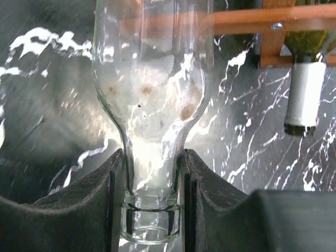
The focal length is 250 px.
### Which is the closer of the two, the surface at (328,157) or the surface at (223,48)?
the surface at (223,48)

### How far from the surface at (185,206) is the surface at (237,214)?
My estimate is 72 millimeters.

### For the surface at (185,206) and the surface at (237,214), how much farther from the camera is the first?
69 millimeters, approximately.

### Quick check: how far is the surface at (79,207) from the surface at (207,42)?
They're about 102 millimeters apart.

### distance camera the surface at (79,207)
Depth: 63 millimeters.

